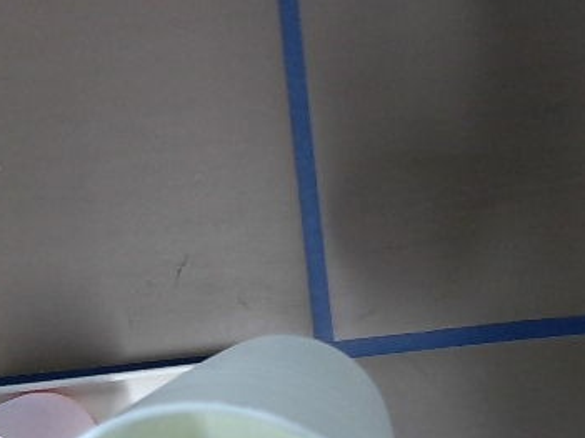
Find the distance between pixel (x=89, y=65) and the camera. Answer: It's 399 mm away.
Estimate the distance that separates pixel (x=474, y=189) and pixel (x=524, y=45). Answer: I'd say 73 mm.
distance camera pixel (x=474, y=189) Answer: It's roughly 385 mm from the lens.
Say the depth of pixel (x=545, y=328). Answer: Somewhere near 388 mm.
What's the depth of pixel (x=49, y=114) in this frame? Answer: It's 404 mm away.
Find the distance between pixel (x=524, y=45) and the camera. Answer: Maybe 375 mm.
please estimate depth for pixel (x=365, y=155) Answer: Its depth is about 389 mm.
